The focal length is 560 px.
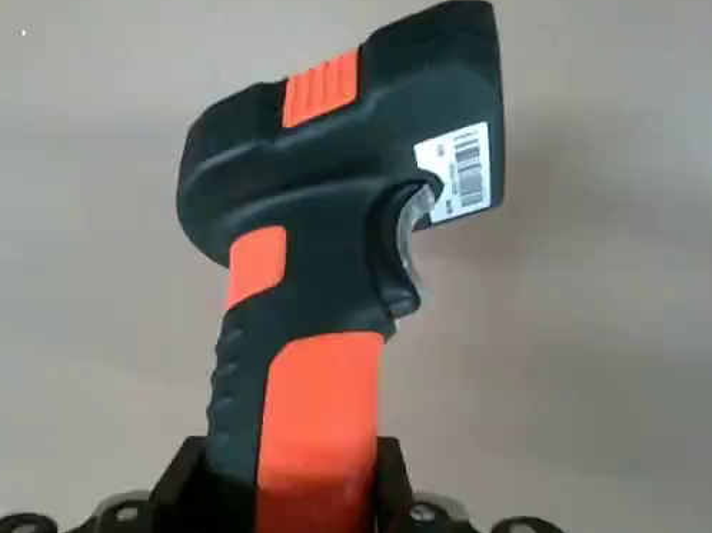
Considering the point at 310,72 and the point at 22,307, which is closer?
the point at 310,72

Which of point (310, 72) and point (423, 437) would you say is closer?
point (310, 72)

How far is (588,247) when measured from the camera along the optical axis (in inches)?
12.10

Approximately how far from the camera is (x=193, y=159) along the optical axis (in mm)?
147

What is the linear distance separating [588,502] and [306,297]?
29.0 centimetres

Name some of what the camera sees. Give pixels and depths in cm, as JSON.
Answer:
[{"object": "scanner", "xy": [342, 206], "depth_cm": 13.7}]

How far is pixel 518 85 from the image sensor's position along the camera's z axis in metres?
0.297

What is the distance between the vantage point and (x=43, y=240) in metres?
0.372

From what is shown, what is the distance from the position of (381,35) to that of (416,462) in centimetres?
28.2

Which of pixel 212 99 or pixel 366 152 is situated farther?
pixel 212 99

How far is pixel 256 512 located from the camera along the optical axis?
0.380 feet

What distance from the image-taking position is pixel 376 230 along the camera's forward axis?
5.30 inches

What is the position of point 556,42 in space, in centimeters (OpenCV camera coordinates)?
(10.2, -11.4, 29.0)

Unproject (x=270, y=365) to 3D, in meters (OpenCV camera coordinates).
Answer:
(-0.020, 0.023, 0.127)

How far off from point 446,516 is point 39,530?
7.6 centimetres

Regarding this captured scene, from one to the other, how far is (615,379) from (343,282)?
248mm

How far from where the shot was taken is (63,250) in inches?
14.59

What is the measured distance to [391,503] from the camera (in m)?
0.111
